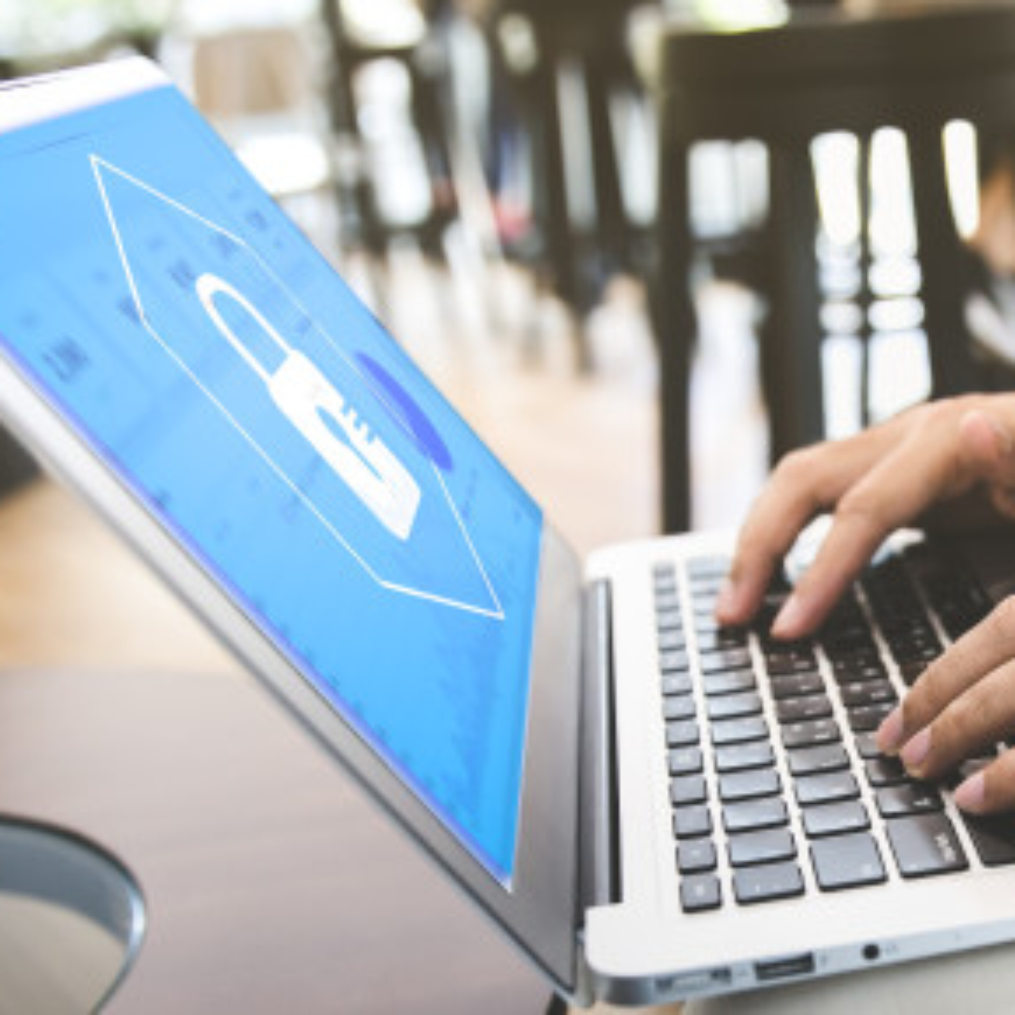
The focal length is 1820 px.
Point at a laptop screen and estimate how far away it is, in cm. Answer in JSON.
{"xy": [257, 425], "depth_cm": 38.6}
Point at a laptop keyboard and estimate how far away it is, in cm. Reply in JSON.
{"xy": [820, 747], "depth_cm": 43.8}
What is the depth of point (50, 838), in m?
0.464
